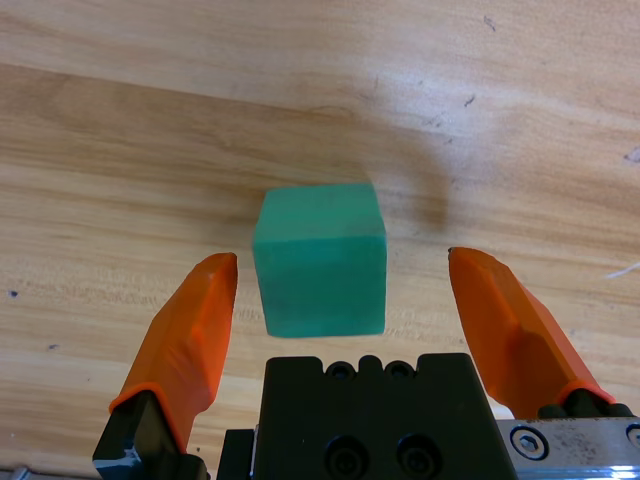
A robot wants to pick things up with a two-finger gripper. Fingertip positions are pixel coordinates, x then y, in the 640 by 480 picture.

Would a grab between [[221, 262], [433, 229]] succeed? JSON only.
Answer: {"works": true}

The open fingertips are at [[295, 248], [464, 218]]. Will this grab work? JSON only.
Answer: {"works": false, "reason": "finger_hits_object"}

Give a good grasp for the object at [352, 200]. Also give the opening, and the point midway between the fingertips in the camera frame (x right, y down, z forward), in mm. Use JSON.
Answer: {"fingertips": [[242, 249], [407, 237]], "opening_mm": 64, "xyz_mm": [2, 0, 151]}

